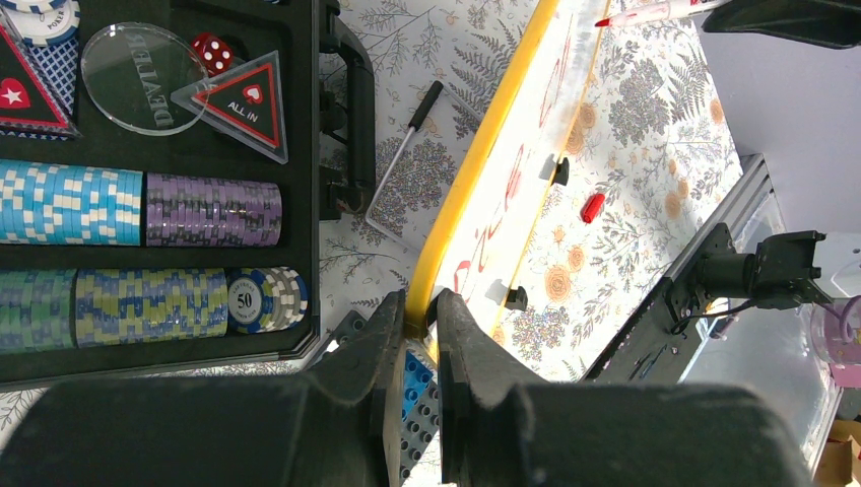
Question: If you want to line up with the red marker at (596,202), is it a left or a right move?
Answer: Right

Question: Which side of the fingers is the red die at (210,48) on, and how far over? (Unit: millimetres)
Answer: Left 126 millimetres

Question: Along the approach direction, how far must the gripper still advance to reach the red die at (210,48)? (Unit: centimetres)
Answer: 16.7 centimetres

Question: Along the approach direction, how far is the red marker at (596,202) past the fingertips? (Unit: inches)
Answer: 11.3 inches

